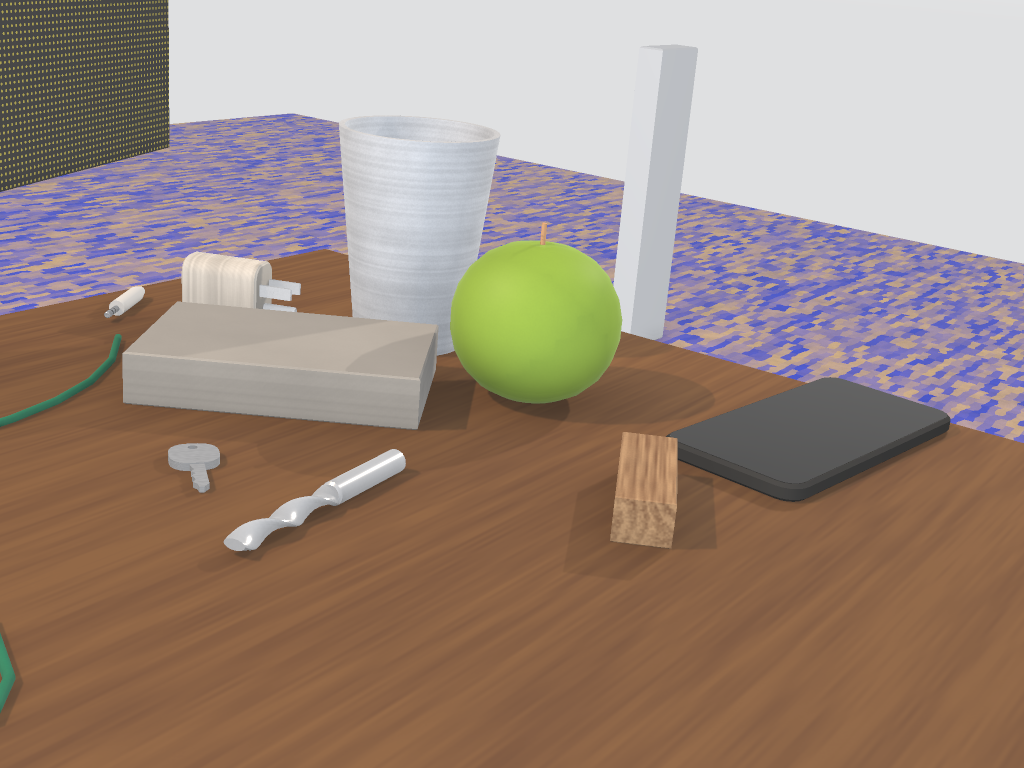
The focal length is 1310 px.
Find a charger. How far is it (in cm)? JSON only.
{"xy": [234, 282], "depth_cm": 69.6}
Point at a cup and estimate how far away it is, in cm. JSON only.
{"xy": [413, 213], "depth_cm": 65.6}
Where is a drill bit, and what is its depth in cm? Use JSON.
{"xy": [319, 498], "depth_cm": 49.7}
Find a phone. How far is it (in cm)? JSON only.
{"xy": [808, 437], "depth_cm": 60.1}
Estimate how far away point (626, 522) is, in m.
0.497
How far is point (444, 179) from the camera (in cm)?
65.2
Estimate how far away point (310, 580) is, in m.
0.453
